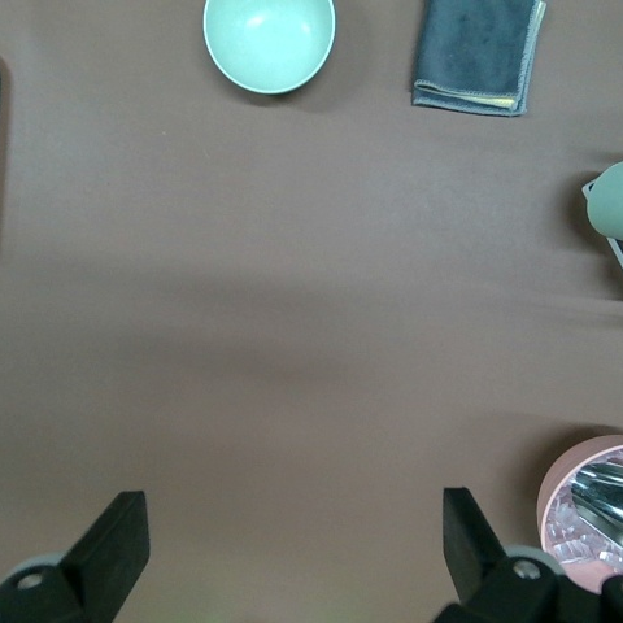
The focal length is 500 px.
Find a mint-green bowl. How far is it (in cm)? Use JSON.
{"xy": [268, 46], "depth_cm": 55.1}
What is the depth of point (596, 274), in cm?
57.1
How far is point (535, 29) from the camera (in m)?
0.525
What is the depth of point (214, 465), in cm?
64.1
